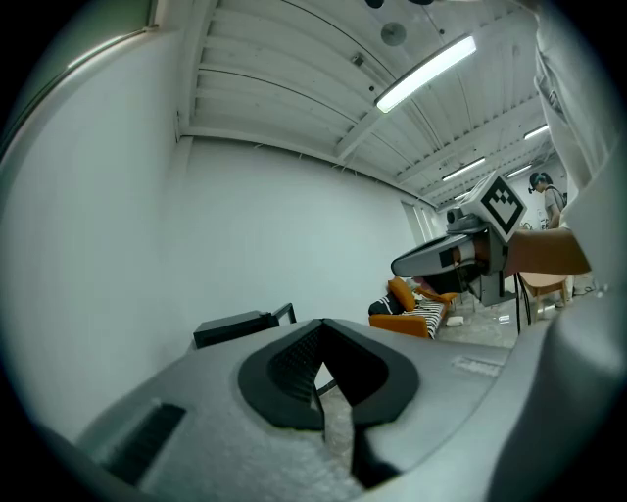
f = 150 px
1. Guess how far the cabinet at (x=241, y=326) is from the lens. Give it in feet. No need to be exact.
2 feet.
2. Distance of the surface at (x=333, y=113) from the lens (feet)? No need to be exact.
5 feet.
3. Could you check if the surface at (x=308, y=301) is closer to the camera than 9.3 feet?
Yes.
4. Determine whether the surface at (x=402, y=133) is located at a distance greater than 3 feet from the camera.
Yes.
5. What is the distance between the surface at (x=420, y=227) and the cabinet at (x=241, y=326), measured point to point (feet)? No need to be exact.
17 feet.
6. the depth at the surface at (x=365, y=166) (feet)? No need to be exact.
8 feet.
